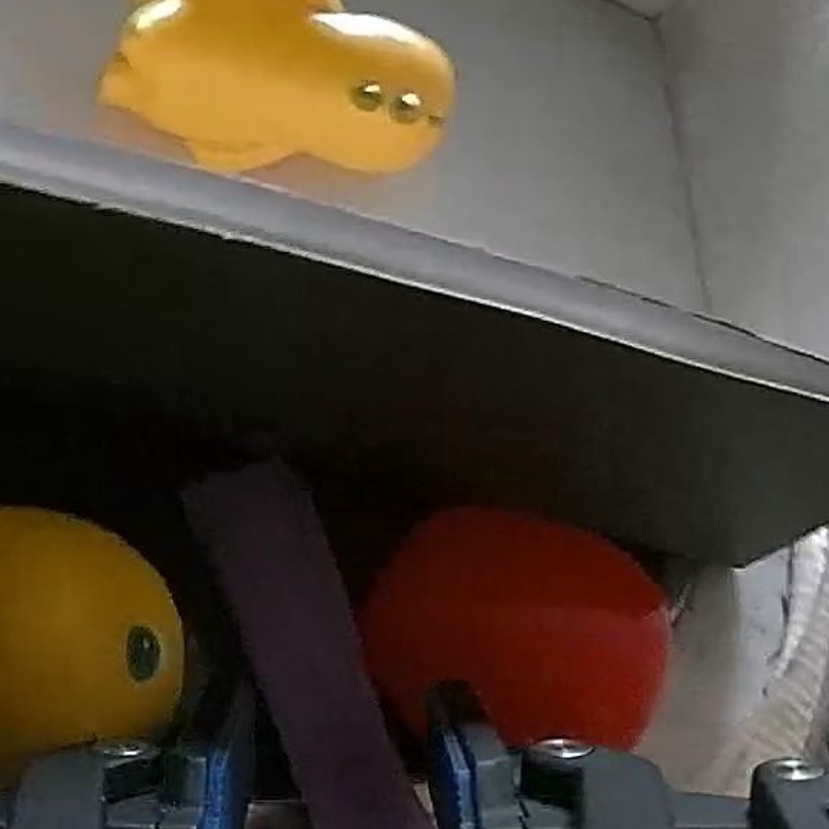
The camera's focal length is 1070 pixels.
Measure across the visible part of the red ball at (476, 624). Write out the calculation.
Real span ≈ 5.7 cm
Edge pixels: (359, 616), (670, 639)
Span in pixels = √((670 − 359)² + (639 − 616)²) = 312 px
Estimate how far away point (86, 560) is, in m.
0.137
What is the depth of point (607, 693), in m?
0.177
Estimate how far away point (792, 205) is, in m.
0.233
